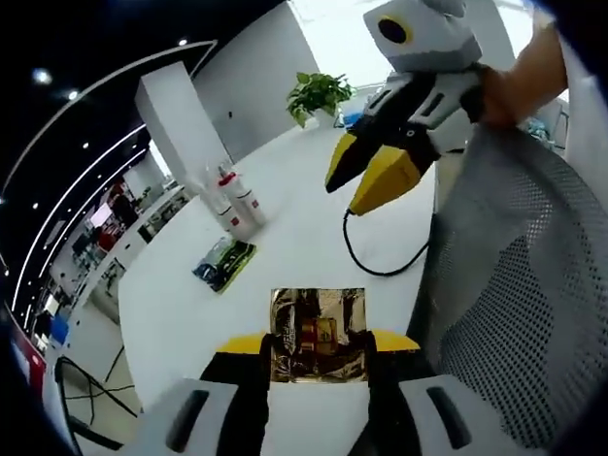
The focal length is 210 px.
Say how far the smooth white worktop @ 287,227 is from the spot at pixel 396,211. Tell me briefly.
20.6 cm or so.
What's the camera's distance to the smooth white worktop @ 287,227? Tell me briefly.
Somewhere near 39.9 cm.
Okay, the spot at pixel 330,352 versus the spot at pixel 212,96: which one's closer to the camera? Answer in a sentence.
The spot at pixel 330,352 is closer to the camera.
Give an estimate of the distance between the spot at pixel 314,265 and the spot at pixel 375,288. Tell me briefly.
~10.0 cm
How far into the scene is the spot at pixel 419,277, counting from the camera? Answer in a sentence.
I'd estimate 20.6 cm.
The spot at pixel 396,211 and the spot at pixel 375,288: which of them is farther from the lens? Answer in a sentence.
The spot at pixel 396,211 is the more distant one.
